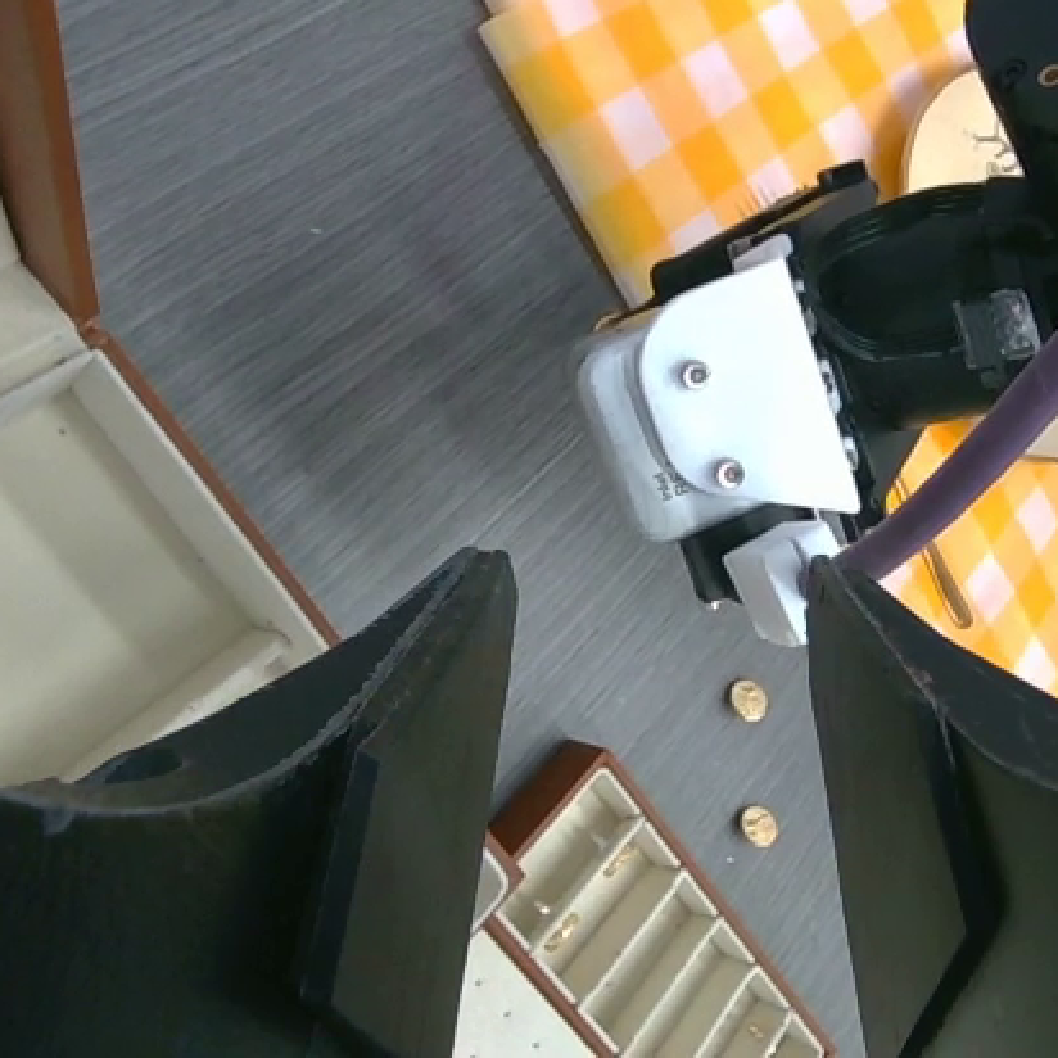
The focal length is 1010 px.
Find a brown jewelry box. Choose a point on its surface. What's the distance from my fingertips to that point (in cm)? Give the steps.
Where the fingertips would meet: at (654, 570), depth ≈ 14.9 cm
Brown jewelry box: at (615, 923), depth ≈ 33.3 cm
Forward = object depth − fingertip depth = 33.3 − 14.9 = 18.4 cm
Right of the fingertips ≈ -1.7 cm
Down from the fingertips ≈ 14.0 cm
Total distance = √(forward² + right² + down²) = √(18.4² + (-1.7)² + 14.0²) = 23.2 cm
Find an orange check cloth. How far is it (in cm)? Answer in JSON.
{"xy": [722, 32], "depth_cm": 40.4}
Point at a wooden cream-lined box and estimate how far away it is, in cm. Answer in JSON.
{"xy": [68, 594], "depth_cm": 25.3}
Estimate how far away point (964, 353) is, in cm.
22.9
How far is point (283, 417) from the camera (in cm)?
29.4
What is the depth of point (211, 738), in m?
0.079
